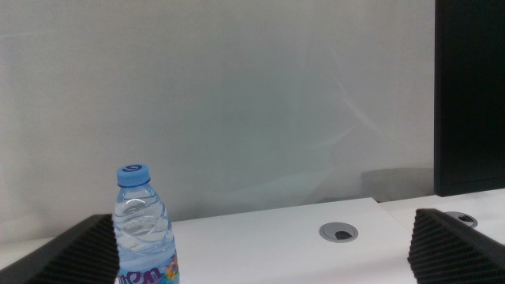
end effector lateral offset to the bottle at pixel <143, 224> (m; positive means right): -0.11
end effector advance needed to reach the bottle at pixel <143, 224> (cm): 19
